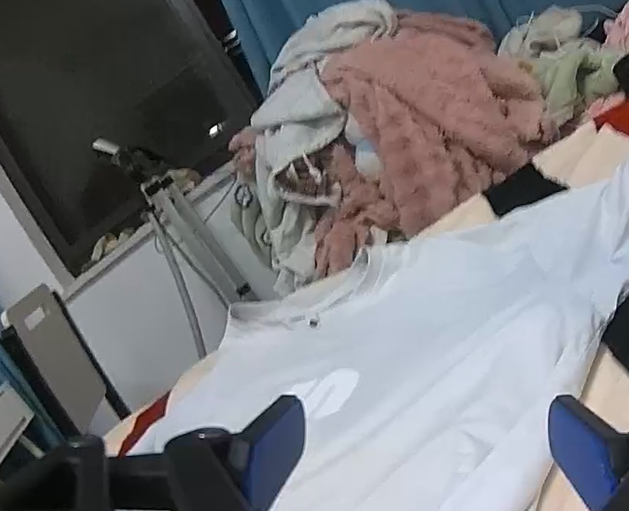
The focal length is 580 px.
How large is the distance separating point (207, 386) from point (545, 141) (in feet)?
2.910

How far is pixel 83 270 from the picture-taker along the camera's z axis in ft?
6.567

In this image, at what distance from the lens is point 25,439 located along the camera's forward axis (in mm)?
1835

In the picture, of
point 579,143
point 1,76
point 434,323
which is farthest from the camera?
point 1,76

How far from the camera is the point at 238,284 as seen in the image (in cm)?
175.2

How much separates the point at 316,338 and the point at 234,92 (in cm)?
141.3

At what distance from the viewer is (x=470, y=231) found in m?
0.664

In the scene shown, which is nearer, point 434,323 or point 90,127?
point 434,323

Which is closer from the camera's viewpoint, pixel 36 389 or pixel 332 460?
pixel 332 460

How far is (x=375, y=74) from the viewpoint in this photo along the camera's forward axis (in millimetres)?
1224

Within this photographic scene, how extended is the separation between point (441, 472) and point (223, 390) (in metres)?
0.378

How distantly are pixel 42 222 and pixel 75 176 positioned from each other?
218 millimetres

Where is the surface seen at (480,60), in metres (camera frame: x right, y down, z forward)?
(0.374, -0.461, 1.261)

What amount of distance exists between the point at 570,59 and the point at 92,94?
156.8 centimetres

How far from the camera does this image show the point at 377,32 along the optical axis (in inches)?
53.54

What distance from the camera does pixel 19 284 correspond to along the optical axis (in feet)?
6.478

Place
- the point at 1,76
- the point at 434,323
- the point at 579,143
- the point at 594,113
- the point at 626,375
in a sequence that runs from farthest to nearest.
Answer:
the point at 1,76 > the point at 594,113 > the point at 579,143 > the point at 434,323 > the point at 626,375

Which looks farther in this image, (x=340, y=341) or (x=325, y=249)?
(x=325, y=249)

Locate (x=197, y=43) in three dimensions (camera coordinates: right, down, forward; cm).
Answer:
(-42.4, -71.9, 187.3)

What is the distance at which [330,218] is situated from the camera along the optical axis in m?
1.378

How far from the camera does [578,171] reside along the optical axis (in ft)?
2.151

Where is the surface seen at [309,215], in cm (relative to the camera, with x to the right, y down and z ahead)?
(-1.4, -9.8, 140.0)

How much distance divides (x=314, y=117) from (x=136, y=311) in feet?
3.382
